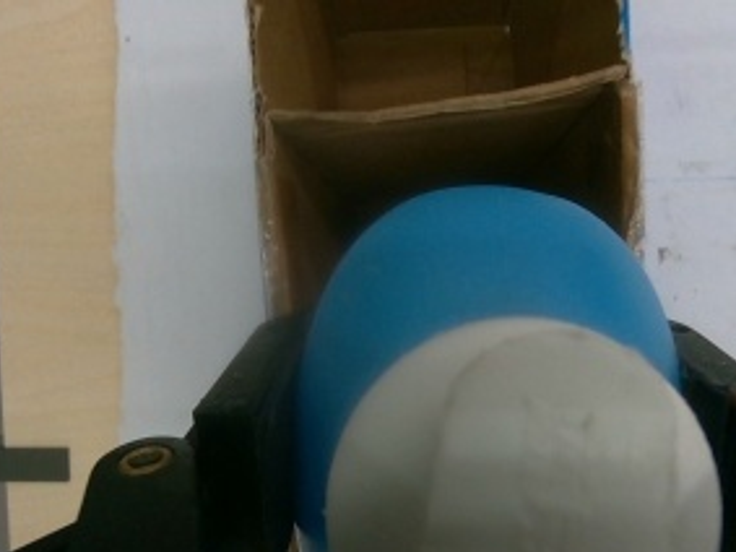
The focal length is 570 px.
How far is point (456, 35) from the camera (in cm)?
30.6
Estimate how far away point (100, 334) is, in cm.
33.6
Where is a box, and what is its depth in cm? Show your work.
Pixel: (492, 113)
Edge pixels: (259, 157), (636, 140)
Size in the image = √((636 − 259)² + (157 − 140)²) = 377 px
Real size ≈ 9.8 cm
Depth = focal length × real size ÷ size in the image = 570 × 9.8 ÷ 377 = 14.8 cm
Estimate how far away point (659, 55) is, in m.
0.305
